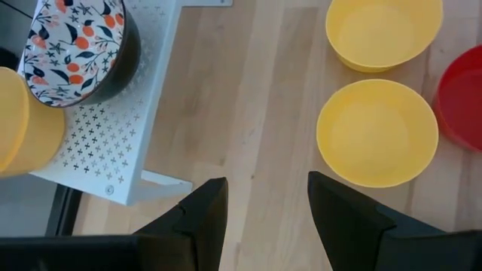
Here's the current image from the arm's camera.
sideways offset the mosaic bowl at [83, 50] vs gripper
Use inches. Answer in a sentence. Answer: The sideways correction needed to align the end effector with the mosaic bowl at [83, 50] is 7.0 in to the left.
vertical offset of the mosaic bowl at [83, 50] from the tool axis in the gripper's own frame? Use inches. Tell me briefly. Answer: It's 2.2 in up in the gripper's frame.
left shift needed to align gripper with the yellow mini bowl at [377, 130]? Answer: No
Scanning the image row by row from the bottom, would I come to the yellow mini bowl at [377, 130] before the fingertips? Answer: No.
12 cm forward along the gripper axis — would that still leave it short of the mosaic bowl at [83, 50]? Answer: Yes
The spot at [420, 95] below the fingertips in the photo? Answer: No.
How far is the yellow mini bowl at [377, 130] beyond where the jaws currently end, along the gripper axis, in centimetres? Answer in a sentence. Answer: The axial distance from the jaws to the yellow mini bowl at [377, 130] is 19.4 cm.
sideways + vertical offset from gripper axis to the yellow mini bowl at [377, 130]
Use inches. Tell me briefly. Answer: Move 6.3 in to the right and 1.6 in down.
